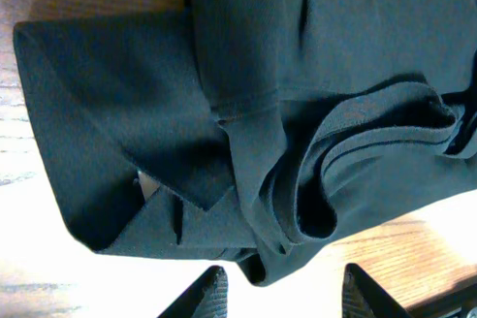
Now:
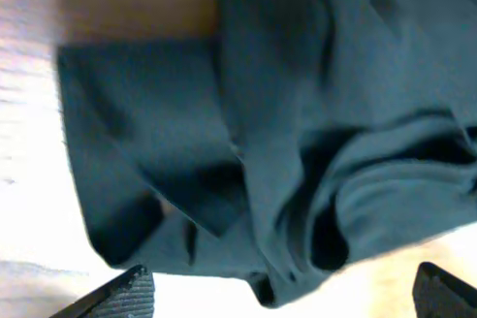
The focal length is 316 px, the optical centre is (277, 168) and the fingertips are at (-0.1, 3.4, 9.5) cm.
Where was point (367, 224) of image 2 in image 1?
[352, 196]
